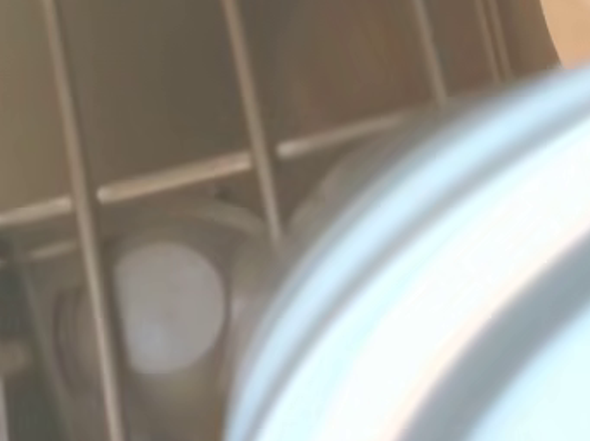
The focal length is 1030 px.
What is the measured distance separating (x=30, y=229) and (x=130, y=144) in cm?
2.4

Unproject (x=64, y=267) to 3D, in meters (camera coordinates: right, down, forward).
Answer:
(-0.041, 0.009, 0.190)

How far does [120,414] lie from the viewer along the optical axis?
17.5 centimetres

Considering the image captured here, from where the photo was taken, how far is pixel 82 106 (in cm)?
19.6

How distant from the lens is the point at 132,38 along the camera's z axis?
0.196 m

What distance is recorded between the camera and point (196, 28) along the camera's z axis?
19.5 cm

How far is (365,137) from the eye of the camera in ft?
0.603

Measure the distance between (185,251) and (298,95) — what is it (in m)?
0.035

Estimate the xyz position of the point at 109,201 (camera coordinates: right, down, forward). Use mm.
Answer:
(-33, -3, 187)

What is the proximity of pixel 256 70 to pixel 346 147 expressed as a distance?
0.024 m

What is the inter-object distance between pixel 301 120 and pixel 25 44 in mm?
54

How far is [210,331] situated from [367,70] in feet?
0.180

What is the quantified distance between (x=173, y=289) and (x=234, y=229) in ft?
0.051

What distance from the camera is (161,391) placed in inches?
7.17

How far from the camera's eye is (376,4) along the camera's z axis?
18.9 centimetres

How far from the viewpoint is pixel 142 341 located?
182 millimetres

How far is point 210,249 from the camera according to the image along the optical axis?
18.5 cm

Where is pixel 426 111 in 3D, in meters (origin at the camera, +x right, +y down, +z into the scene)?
(0.024, -0.020, 0.189)
